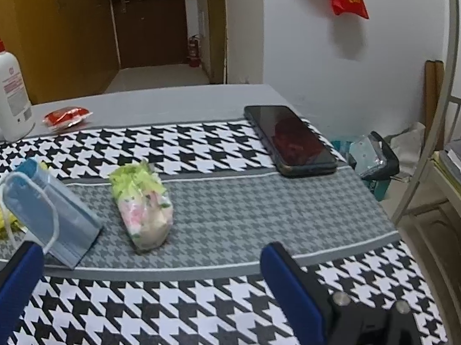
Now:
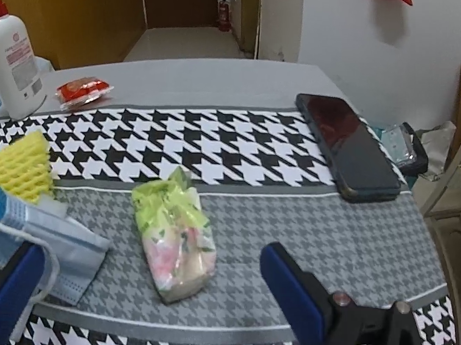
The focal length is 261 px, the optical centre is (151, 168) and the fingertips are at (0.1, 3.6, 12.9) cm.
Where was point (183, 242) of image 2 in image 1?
[147, 200]
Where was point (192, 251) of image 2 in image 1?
[154, 207]
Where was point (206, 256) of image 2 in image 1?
[165, 210]
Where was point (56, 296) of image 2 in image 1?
[53, 256]
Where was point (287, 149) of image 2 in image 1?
[234, 146]
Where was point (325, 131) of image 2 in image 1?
[267, 131]
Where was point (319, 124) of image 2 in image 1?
[262, 126]
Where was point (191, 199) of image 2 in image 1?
[153, 178]
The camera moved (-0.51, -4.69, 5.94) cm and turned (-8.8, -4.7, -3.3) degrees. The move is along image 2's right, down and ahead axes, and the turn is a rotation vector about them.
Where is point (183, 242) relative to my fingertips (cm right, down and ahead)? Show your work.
In image 1: (147, 200)
Lens distortion: small
With the camera's turn undone = (147, 200) rotated by (8.8, 4.7, 3.3) degrees = (168, 160)
Parallax in y = 160 - 242 = -82 px
Pixels from centre = 160 - 168 = -8 px
Depth = (focal length * move down - pixels from centre * move ahead) / parallax = (261 * (-4.69) - (-8) * 5.94) / (-82) = (-1224.09 - (-47.52)) / (-82) = -1176.57 / (-82) = 14.3 cm
Right of the camera ~ 1.8 cm
Down from the camera ~ 4.2 cm
From the fingertips = (right, down, depth) - fingertips = (1.8, 4.2, 14.3) - (0.1, 3.6, 12.9) = (1.7, 0.6, 1.4) cm
If I closed now, would that point be between the fingertips? maybe
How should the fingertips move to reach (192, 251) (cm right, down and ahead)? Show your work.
In image 1: (154, 207)
Lens distortion: small
With the camera's turn undone = (154, 207) rotated by (8.8, 4.7, 3.3) degrees = (174, 167)
Parallax in y = 167 - 251 = -84 px
Pixels from centre = 167 - 168 = -1 px
Depth = (focal length * move down - pixels from centre * move ahead) / parallax = (261 * (-4.69) - (-1) * 5.94) / (-84) = (-1224.09 - (-5.94)) / (-84) = -1218.15 / (-84) = 14.5 cm
Right of the camera ~ 2.3 cm
Down from the camera ~ 4.8 cm
From the fingertips = (right, down, depth) - fingertips = (2.3, 4.8, 14.5) - (0.1, 3.6, 12.9) = (2.2, 1.2, 1.6) cm
If I closed now, would that point be between the fingertips? maybe
